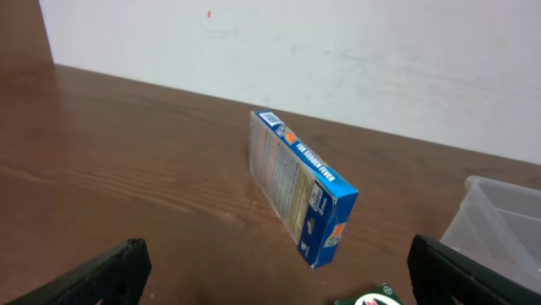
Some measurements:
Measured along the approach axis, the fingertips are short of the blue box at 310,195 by 14.6 cm.
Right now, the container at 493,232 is 25.4 cm from the gripper tips.
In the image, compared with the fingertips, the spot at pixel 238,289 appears lower.
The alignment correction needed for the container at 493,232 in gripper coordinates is 20.0 cm to the right and 10.1 cm down.
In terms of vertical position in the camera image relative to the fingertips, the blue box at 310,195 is further up.
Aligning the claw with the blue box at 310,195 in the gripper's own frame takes 3.6 cm to the right and 7.8 cm down.
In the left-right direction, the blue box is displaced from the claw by 3.6 cm to the right.
